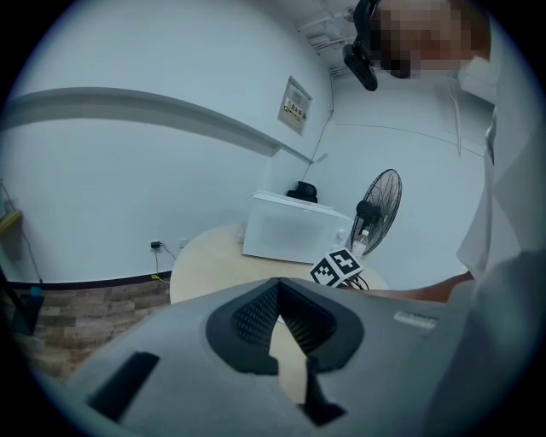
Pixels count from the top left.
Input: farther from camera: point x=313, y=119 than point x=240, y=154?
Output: Yes
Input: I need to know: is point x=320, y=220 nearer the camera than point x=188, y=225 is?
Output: Yes
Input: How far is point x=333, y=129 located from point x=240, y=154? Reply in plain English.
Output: About 1415mm apart.
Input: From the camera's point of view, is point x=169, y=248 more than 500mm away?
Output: Yes
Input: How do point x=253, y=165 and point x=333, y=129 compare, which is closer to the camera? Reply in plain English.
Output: Going with point x=253, y=165.
